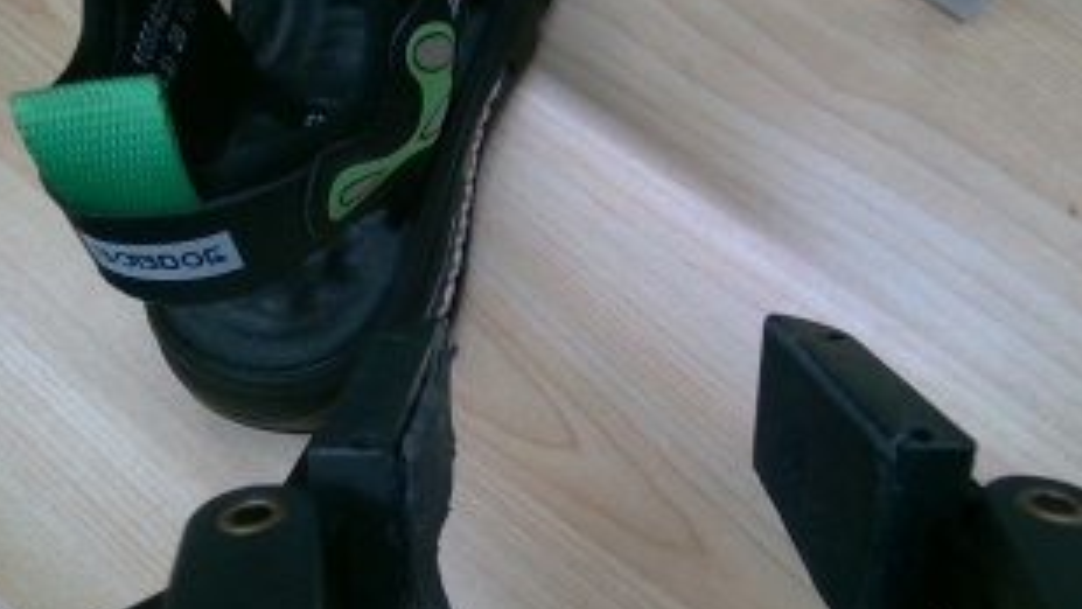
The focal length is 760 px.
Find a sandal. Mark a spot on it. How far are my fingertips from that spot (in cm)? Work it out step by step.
Where the fingertips would meet: pixel (605, 366), depth: about 11.2 cm
Sandal: pixel (330, 201), depth: about 13.4 cm
Ahead = object depth - fingertip depth = 13.4 - 11.2 = 2.2 cm
Right of the fingertips: about -4.7 cm
Down from the fingertips: about -2.8 cm
Total distance = sqrt(ahead^2 + right^2 + down^2) = sqrt(2.2^2 + (-4.7)^2 + (-2.8)^2) = 5.9 cm
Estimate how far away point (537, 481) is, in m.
0.189
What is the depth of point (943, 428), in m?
0.072
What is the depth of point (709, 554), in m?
0.184
